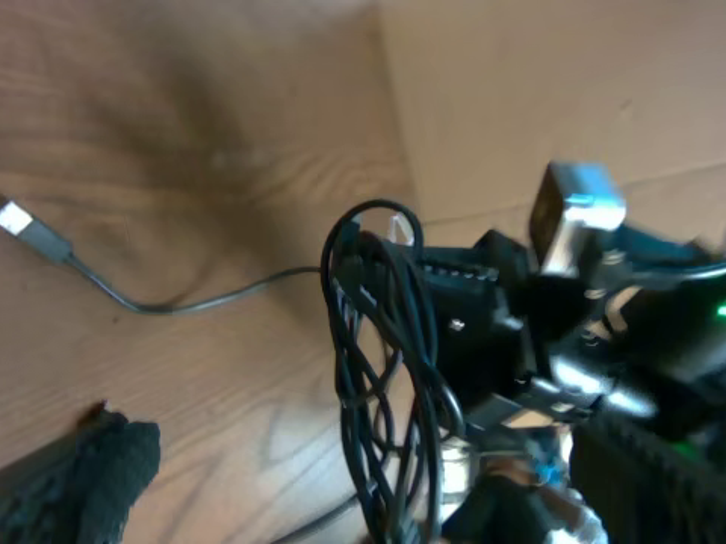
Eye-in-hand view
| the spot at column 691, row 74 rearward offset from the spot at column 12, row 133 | 0.444 metres |
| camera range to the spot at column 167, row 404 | 0.331 metres |
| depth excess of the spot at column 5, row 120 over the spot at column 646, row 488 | 0.184 metres |
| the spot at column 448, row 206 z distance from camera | 0.893 metres |
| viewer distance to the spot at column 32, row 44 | 0.286 metres |
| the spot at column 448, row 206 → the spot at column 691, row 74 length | 0.415 metres |
